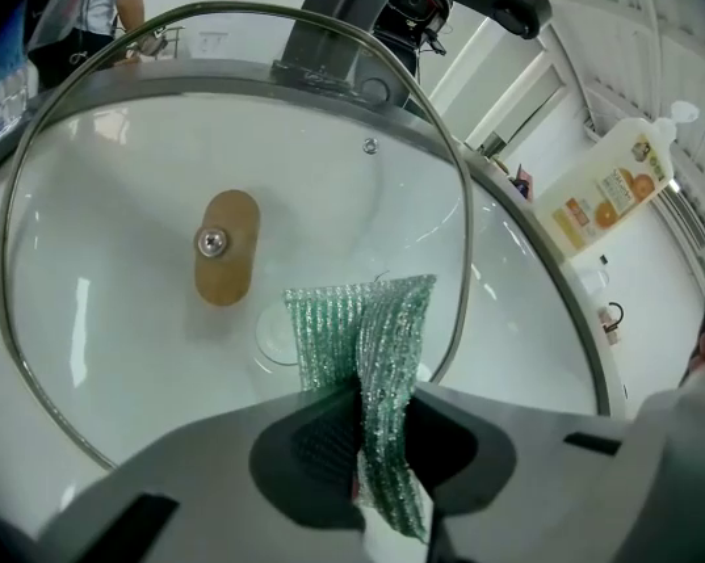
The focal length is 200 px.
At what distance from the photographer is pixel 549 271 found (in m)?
0.15

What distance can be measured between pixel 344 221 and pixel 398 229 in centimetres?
5.8

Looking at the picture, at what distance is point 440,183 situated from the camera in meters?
0.18

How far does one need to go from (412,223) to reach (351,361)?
15.4 centimetres

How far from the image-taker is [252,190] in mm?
128

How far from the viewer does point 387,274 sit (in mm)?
212

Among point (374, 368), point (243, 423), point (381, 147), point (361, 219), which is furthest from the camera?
point (361, 219)

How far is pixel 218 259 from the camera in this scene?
0.300ft

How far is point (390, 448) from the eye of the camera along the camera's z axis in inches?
3.06

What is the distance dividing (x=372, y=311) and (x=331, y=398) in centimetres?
4.4

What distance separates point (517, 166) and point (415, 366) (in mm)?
4129

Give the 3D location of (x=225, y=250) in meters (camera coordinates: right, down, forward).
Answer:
(-0.065, -0.016, 0.093)

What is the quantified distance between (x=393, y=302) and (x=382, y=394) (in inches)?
1.72

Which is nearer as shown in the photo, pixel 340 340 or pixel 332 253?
pixel 340 340

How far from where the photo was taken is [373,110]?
0.12m

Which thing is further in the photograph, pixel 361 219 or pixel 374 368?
pixel 361 219

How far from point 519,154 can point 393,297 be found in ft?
13.17

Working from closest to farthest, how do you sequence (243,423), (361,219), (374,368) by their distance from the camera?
(243,423), (374,368), (361,219)

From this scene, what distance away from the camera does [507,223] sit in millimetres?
173

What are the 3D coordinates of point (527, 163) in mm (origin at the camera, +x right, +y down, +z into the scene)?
(2939, -2093, 2350)

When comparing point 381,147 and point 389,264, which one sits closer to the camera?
point 381,147

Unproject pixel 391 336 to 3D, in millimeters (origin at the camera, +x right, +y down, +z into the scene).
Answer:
(18, 26, 88)

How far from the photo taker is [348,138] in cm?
13.2
